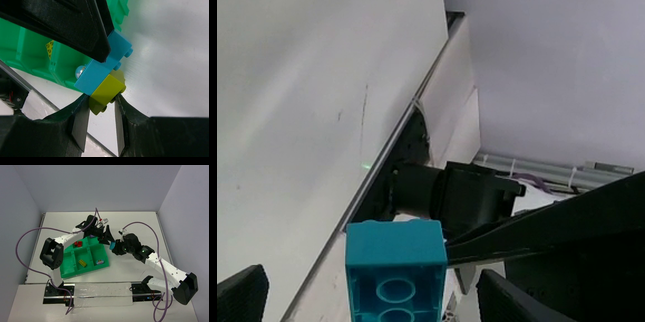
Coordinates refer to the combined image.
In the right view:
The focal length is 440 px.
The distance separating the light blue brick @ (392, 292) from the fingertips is 1.0cm.
